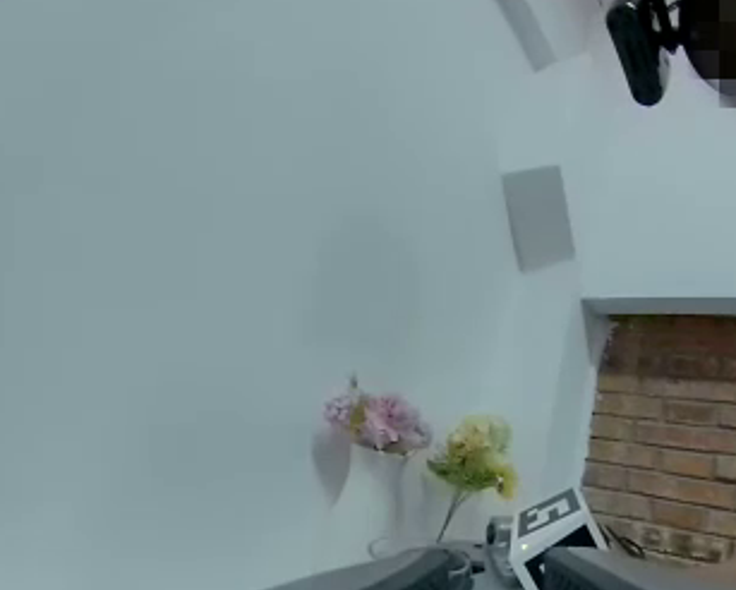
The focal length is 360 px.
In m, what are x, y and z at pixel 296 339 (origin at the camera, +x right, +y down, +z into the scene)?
(-0.093, 0.055, 0.486)

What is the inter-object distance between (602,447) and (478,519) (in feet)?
1.207

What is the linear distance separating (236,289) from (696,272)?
32.41 inches

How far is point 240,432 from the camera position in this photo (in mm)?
425

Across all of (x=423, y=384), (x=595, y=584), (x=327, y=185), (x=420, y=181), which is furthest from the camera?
(x=420, y=181)

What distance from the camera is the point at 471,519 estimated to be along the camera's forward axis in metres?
0.554

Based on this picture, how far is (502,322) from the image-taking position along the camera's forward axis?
2.487ft

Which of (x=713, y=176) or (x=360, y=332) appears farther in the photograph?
(x=713, y=176)

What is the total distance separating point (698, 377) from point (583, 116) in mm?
729

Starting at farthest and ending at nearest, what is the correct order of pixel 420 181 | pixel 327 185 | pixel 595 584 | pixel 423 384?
pixel 420 181, pixel 423 384, pixel 327 185, pixel 595 584

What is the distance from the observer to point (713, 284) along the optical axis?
51.9cm

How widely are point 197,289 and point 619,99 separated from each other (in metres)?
1.252

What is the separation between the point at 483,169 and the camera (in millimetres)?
774

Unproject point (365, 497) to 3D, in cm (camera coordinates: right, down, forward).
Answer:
(-1.6, 24.3, 40.9)

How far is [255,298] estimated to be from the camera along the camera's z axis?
46.2 cm

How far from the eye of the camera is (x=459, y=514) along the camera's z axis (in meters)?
0.544

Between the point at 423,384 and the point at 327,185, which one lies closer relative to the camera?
the point at 327,185

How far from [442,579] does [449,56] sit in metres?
0.893

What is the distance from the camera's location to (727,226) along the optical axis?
541mm

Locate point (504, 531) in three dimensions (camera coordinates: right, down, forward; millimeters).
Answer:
(96, 183, 227)

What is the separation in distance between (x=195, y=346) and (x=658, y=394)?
877 mm

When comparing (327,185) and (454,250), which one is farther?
(454,250)

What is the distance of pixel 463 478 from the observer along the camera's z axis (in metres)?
0.511
